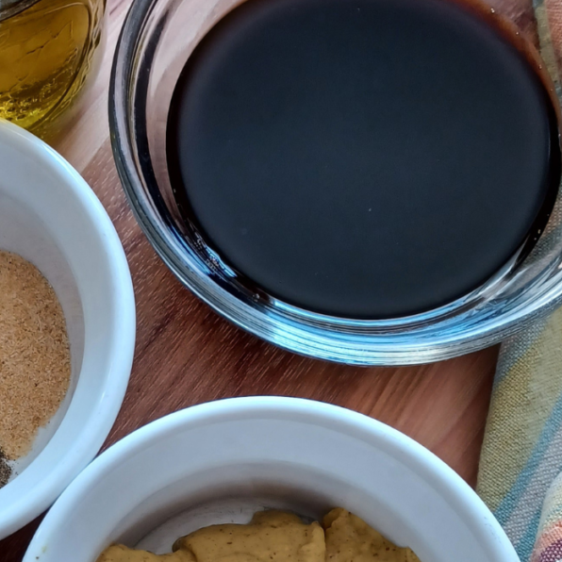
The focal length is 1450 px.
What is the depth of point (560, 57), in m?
0.274
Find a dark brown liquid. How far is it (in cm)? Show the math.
Position in the image: (364, 142)
Edges: (171, 119), (558, 168)
Size in pixels = sqrt((558 - 171)^2 + (168 - 119)^2) = 390 px
Physical size: about 7.3 cm
Distance from the camera = focal length * physical size / size in pixels = 1450 * 7.3 / 390 = 27.1 cm
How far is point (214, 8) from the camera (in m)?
0.279
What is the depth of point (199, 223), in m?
0.269
